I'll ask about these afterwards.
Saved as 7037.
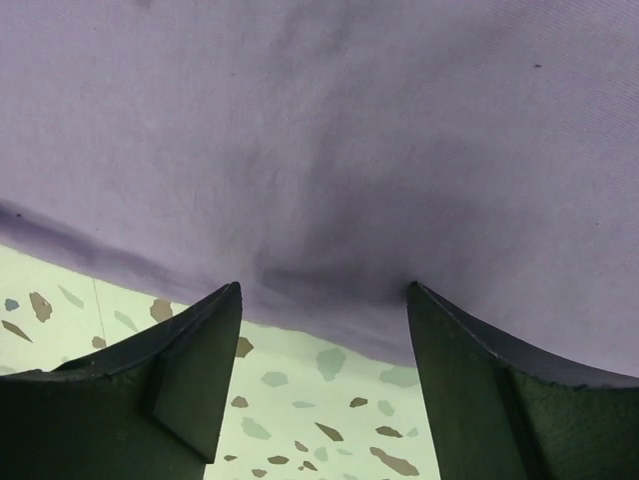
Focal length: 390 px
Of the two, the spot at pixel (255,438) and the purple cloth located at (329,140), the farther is the spot at pixel (255,438).
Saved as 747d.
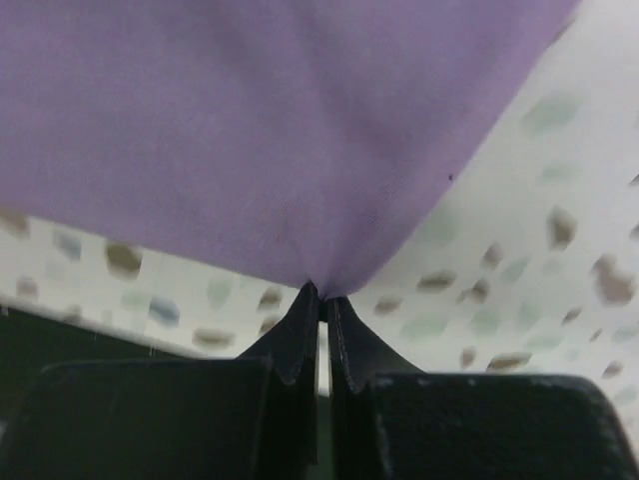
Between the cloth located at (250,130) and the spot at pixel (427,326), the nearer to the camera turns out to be the cloth located at (250,130).
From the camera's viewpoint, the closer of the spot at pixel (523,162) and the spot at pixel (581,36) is the spot at pixel (581,36).
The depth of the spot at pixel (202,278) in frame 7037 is 0.17 m.
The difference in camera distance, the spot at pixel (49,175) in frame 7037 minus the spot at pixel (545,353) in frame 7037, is 0.07 m.
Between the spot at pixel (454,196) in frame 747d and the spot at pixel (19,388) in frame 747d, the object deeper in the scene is the spot at pixel (19,388) in frame 747d.
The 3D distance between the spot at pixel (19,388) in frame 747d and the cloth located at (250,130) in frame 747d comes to 0.20 m.
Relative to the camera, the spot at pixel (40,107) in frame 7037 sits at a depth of 0.14 m.
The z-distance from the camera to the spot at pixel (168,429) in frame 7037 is 0.08 m.
